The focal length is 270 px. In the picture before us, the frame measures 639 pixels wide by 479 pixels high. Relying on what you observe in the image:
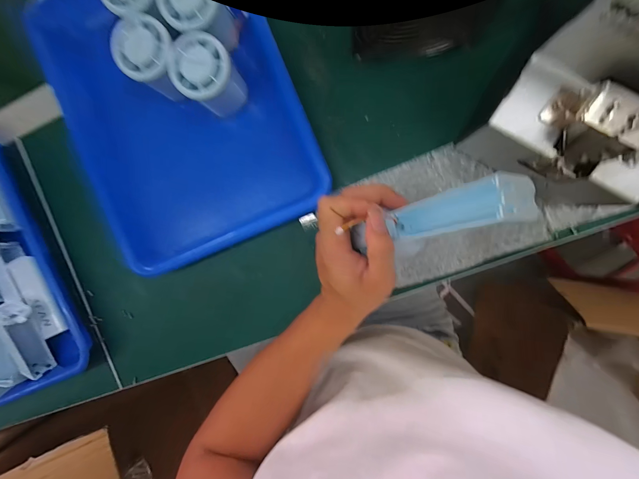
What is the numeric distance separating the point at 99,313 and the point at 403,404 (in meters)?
0.377

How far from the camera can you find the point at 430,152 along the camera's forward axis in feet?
0.931

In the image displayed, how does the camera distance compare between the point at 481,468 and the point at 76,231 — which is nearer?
the point at 481,468

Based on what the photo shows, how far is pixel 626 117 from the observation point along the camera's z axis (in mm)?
174

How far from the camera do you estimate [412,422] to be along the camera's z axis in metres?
0.240

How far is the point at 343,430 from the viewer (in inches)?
10.18

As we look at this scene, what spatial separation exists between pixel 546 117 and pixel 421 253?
0.150m

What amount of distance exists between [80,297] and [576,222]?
57.3 cm

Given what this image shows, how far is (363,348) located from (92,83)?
0.446 metres

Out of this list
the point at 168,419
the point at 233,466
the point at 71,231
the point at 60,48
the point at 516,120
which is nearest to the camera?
the point at 516,120

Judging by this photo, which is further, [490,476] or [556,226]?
[556,226]

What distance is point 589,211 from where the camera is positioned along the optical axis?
0.874 ft

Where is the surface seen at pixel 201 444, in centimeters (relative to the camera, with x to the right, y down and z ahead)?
(-12.2, 21.1, 28.1)

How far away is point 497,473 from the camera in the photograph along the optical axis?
7.14 inches

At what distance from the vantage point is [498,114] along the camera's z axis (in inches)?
8.08

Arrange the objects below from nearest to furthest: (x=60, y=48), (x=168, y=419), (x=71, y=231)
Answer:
1. (x=60, y=48)
2. (x=71, y=231)
3. (x=168, y=419)

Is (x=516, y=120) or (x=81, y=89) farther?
(x=81, y=89)

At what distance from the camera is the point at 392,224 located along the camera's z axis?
231 millimetres

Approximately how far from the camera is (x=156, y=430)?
59.5cm

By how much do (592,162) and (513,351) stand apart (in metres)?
0.685

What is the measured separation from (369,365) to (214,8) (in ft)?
1.293

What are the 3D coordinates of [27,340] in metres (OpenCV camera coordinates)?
(-0.345, 0.119, 0.323)

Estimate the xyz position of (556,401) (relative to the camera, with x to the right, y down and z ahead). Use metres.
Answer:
(0.689, 0.471, 0.795)
